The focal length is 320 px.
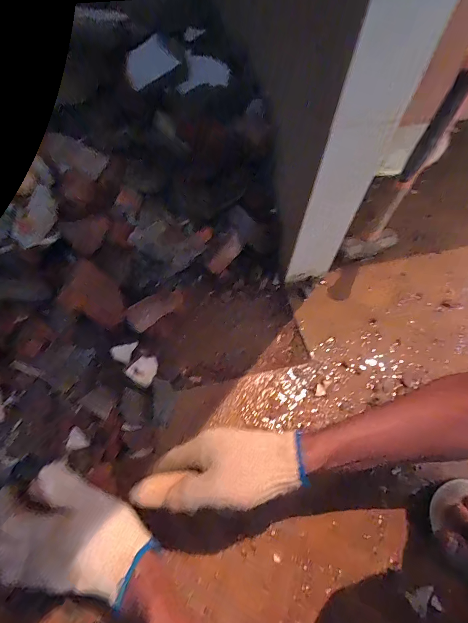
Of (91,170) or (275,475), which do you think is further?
(91,170)

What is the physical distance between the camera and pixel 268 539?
16.13 inches

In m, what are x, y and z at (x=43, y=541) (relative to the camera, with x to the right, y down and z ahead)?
(-0.189, 0.228, 0.319)

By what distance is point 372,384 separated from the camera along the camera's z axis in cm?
52.3

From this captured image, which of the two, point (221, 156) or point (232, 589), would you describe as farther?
point (221, 156)

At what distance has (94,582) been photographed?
31.3 centimetres

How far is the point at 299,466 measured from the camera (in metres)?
0.31

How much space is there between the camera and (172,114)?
49.9 centimetres

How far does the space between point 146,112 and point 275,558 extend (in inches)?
25.69

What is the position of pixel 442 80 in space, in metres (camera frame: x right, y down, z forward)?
(0.236, -0.261, 0.362)

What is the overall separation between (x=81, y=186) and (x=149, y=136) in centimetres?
13.2

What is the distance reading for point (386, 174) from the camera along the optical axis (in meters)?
0.76

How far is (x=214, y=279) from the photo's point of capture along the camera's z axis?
597mm

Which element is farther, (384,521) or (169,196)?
(169,196)

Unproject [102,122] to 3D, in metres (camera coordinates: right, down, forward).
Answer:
(-0.203, -0.292, 0.495)

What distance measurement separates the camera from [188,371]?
1.695ft

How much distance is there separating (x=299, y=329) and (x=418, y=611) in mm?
383

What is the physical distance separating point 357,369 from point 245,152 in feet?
1.30

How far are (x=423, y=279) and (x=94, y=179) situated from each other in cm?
61.3

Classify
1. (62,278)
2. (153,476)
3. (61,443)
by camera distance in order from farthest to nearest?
1. (62,278)
2. (61,443)
3. (153,476)

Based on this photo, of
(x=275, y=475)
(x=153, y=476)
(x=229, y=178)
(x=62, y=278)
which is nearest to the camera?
(x=275, y=475)

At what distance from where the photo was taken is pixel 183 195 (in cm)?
53.0

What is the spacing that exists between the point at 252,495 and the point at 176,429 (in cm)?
18.0
